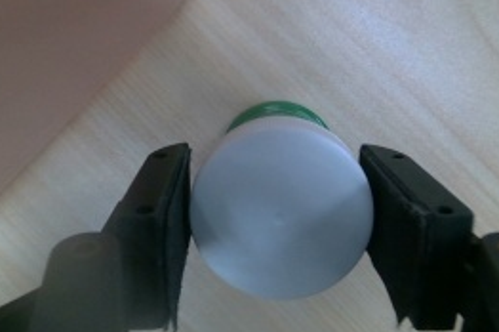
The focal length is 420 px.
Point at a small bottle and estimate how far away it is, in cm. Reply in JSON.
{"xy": [280, 197], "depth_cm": 8.3}
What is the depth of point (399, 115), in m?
0.13
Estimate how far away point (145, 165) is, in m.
0.10
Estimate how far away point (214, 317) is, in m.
0.16
